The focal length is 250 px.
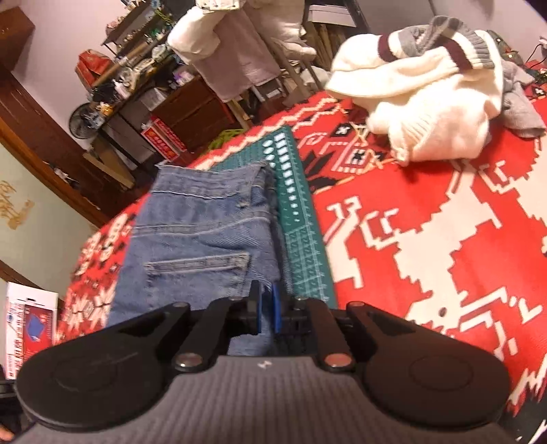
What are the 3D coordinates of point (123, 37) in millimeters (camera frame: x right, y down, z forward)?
(-1166, -1551, 1432)

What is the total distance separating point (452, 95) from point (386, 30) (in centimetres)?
151.7

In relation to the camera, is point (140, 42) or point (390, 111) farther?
point (140, 42)

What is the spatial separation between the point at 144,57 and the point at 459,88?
6.851 feet

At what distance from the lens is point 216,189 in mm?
274

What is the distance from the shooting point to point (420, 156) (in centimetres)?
16.5

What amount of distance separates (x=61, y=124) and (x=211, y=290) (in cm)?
296.6

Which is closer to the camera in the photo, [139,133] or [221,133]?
[221,133]

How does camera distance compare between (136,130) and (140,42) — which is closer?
(140,42)

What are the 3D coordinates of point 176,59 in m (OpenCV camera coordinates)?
(-0.575, -1.090, 1.351)

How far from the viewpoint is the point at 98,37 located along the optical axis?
4.404 feet

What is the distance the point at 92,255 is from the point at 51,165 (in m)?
2.04

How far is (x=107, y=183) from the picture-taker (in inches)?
92.46

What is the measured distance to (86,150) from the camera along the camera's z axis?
7.316ft

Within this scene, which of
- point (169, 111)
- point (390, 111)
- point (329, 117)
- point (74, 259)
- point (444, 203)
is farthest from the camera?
point (169, 111)

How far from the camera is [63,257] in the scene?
1.29 meters

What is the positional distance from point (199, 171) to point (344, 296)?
226 mm

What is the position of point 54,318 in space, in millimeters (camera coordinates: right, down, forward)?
(-1098, 497, 923)

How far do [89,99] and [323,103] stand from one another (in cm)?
241.8

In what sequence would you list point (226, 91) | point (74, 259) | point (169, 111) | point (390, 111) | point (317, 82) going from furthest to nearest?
point (169, 111) → point (74, 259) → point (317, 82) → point (226, 91) → point (390, 111)

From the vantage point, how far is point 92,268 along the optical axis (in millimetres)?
455

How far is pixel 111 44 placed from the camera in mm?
1445

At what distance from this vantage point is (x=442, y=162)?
171 millimetres
